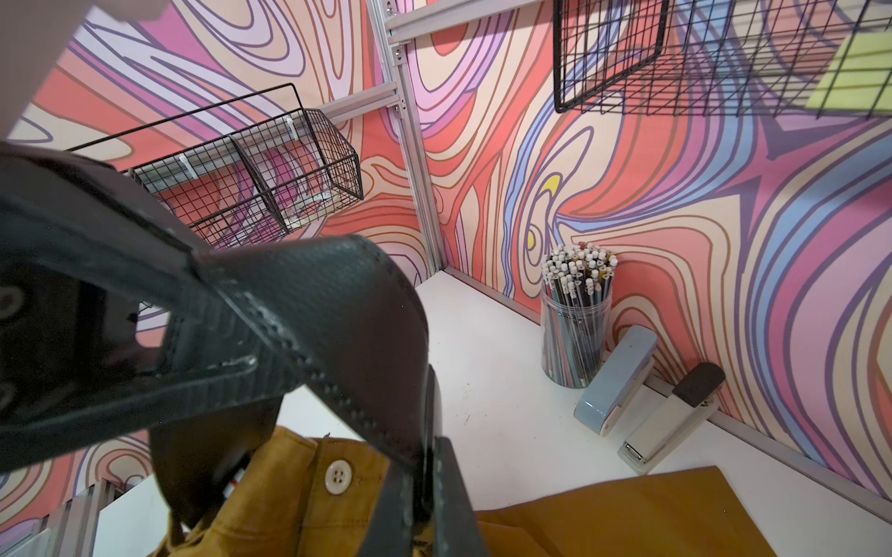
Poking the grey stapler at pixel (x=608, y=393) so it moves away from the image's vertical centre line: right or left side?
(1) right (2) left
2
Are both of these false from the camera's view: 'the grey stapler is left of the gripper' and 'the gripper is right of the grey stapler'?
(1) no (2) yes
2
